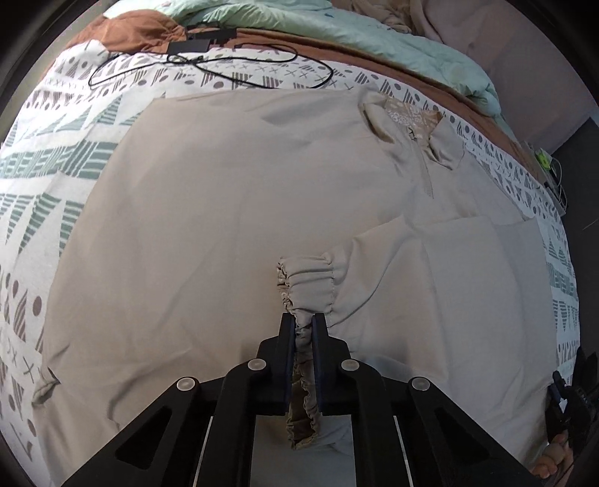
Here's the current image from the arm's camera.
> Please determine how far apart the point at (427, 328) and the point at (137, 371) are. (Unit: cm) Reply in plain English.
Straight-line distance, the point at (427, 328) to the point at (137, 371): 19.2 cm.
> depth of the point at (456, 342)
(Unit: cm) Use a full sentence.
The point at (456, 342) appears at a camera distance of 14.4 cm.
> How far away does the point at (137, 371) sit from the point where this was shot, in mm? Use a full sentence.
The camera sees the point at (137, 371) at a depth of 100 mm.
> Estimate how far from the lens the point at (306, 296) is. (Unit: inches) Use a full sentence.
Along the camera's viewing axis, the point at (306, 296) is 4.9 in out.
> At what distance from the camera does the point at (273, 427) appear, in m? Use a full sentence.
The camera is separated from the point at (273, 427) by 0.108 m.
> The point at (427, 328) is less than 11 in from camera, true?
yes
